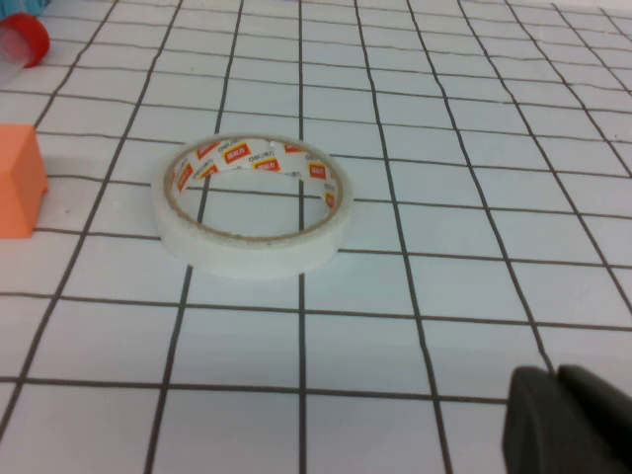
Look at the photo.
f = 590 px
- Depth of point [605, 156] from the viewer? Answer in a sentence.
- Seen from the camera, point [605, 156] lies at a depth of 37.0 centimetres.
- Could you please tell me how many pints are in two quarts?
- Four pints.
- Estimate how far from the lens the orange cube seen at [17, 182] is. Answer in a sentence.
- From where the picture was taken, the orange cube seen at [17, 182] is about 24.4 centimetres away.
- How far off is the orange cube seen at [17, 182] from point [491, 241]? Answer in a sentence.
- A string stretched from point [491, 241] to the orange cube seen at [17, 182] would measure 21.5 centimetres.
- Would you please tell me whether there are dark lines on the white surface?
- Yes, there are.
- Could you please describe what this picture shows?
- Several objects, including a roll of tape and an orange block, rest on a white surface marked with a grid of dark lines, with part of a dark gripper visible at the edge.
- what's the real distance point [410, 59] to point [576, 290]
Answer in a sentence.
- The direct distance between point [410, 59] and point [576, 290] works out to 24.1 centimetres.
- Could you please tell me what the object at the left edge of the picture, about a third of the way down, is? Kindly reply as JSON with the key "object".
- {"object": "orange block"}
